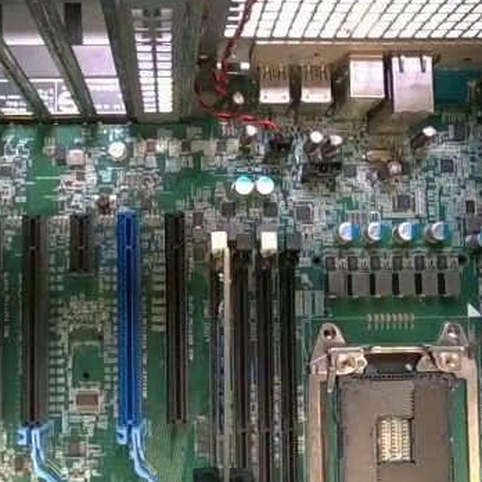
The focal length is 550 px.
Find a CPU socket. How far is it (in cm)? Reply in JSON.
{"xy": [389, 436], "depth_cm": 23.9}
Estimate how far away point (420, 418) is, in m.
0.239
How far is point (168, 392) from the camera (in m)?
0.236
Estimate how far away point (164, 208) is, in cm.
24.5
